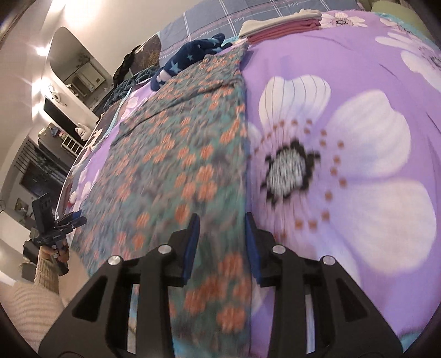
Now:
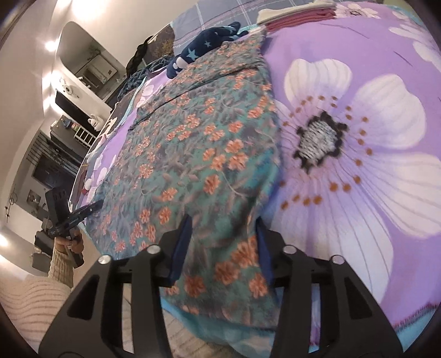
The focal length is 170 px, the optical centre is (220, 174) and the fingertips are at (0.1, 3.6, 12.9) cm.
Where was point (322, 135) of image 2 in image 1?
[290, 166]
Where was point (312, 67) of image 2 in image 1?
[289, 86]
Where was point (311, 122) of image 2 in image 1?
[281, 150]
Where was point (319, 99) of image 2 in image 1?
[292, 123]
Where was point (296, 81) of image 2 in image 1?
[271, 102]
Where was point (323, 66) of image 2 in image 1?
[300, 84]
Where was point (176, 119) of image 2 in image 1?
[153, 139]
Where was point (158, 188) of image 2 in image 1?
[134, 212]
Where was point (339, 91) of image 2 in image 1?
[315, 113]
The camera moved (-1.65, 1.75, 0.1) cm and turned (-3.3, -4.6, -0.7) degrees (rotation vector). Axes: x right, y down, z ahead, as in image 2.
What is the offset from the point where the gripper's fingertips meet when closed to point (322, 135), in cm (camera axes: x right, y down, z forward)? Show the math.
Same point in image 1: (290, 166)
Lens distortion: too large to triangulate
Estimated depth: about 11.0 cm
Right of the camera: about 7.7 cm
Down from the camera: about -3.0 cm
Offset = (right, down, depth) - fingertips = (7.7, -3.0, 11.0) - (0.1, 3.6, 12.9) = (7.6, -6.6, -1.9) cm
Between the fingers? no
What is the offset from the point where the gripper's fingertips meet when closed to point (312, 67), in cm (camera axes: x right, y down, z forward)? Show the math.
Same point in image 1: (289, 86)
Lens distortion: too large to triangulate
Estimated depth: about 14.8 cm
Right of the camera: about 10.9 cm
Down from the camera: about -12.6 cm
Offset = (right, down, depth) - fingertips = (10.9, -12.6, 14.8) - (0.1, 3.6, 12.9) = (10.8, -16.2, 1.9) cm
Between the fingers? no
